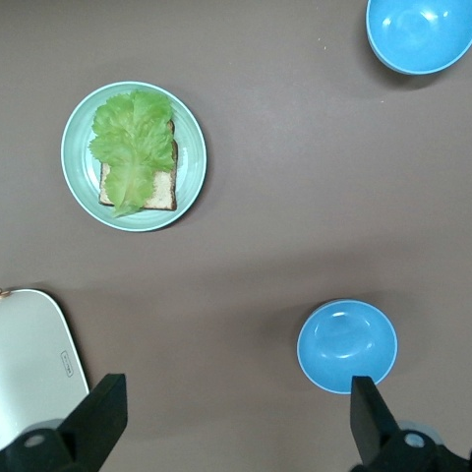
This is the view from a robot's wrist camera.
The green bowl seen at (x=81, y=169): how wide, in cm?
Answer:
19.6
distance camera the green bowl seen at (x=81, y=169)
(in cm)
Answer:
52.3
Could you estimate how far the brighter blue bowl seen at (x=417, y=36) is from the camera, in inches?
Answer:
19.5
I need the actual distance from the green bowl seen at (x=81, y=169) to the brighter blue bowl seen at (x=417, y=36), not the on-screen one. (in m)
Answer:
0.484
